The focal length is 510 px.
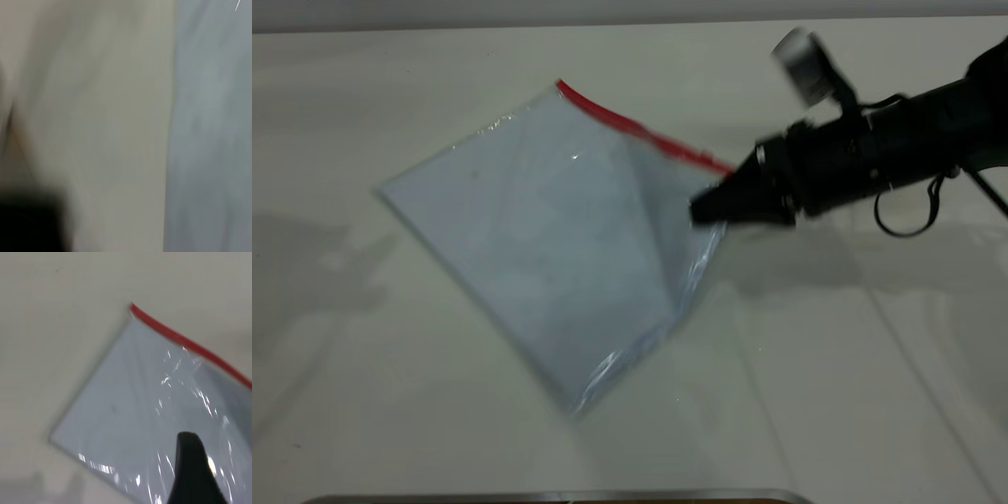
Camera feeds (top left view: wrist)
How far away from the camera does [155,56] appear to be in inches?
12.37

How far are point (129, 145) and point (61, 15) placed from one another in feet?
0.597

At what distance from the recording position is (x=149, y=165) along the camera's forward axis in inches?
11.92

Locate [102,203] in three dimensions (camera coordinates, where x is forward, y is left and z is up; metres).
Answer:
(0.343, 0.015, -0.052)

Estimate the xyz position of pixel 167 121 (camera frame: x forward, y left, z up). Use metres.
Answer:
(0.293, -0.024, 0.003)

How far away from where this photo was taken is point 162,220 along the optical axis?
283 millimetres

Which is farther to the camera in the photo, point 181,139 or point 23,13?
point 23,13

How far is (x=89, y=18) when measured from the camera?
407mm

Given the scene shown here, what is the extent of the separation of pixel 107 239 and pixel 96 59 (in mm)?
134

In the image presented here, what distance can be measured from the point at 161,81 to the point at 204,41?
4.3cm

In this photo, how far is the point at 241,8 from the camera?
246 millimetres

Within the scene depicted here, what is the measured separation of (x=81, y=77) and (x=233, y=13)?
178mm

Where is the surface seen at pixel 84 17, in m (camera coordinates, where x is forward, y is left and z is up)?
(0.415, 0.033, 0.088)

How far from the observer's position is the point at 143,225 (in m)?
0.298

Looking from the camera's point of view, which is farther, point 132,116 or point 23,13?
point 23,13

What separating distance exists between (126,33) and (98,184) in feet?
0.346

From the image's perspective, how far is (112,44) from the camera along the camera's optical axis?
36.7 cm

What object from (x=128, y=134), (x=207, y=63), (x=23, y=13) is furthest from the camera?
(x=23, y=13)

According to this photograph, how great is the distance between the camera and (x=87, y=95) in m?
0.390

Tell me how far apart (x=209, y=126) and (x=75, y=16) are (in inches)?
8.49

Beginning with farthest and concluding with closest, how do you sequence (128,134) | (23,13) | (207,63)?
(23,13) > (128,134) > (207,63)

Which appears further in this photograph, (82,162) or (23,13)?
(23,13)

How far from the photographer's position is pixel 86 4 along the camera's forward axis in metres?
0.416
